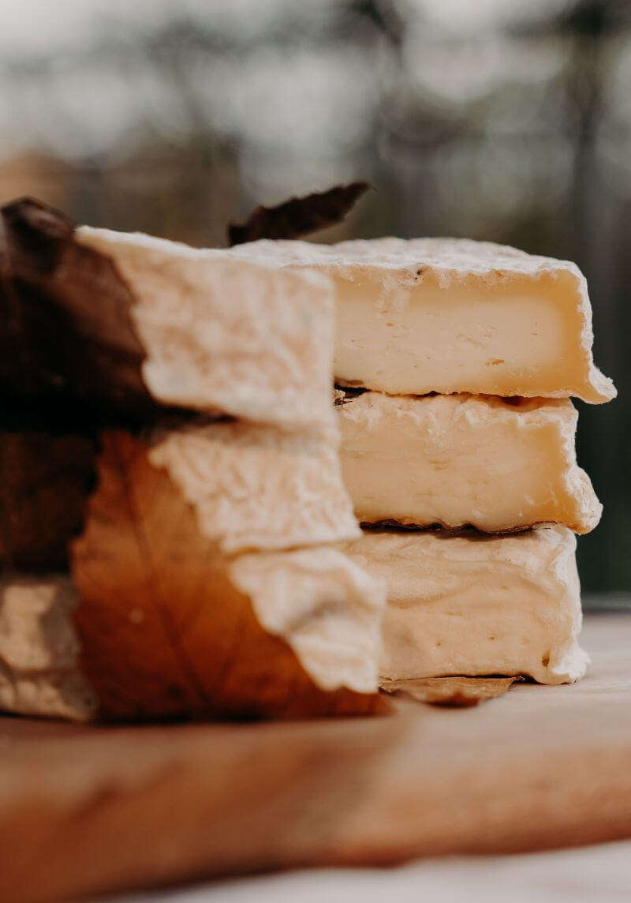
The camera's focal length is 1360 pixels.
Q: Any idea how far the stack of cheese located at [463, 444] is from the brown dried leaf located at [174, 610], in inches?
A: 4
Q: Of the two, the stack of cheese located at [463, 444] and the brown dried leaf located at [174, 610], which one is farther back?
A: stack of cheese
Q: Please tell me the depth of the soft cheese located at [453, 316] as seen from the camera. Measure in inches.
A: 11
